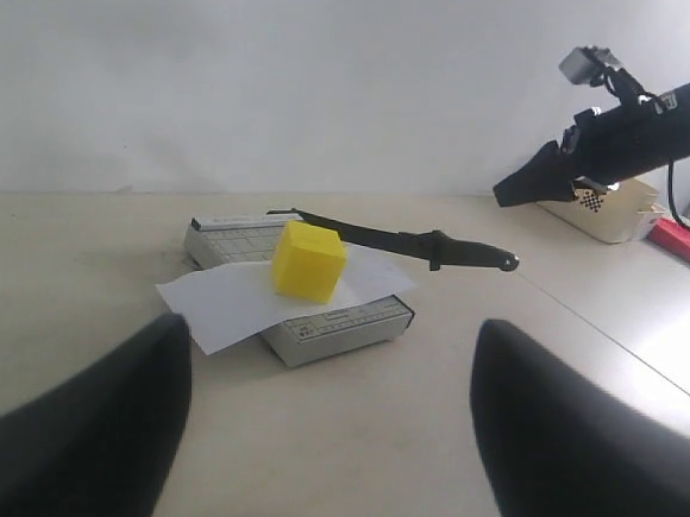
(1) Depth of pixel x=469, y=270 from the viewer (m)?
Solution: 0.943 m
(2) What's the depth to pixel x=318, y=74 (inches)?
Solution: 33.0 in
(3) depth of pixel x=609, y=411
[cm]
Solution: 8.5 cm
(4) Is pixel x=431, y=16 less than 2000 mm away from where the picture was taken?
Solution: yep
